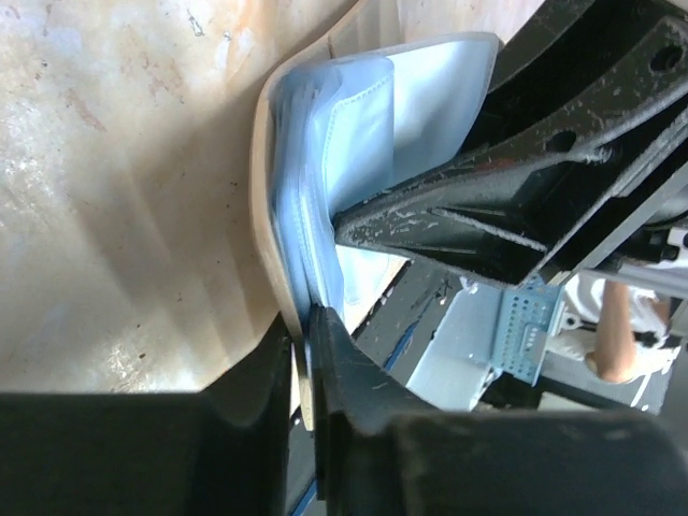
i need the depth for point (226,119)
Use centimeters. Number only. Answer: 13.5
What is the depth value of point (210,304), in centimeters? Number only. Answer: 15.1
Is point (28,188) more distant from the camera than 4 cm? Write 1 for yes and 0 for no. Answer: 1
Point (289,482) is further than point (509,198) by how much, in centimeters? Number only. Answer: 6.6
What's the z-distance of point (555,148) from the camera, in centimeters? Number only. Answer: 15.2
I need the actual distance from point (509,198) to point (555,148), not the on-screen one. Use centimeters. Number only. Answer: 2.6
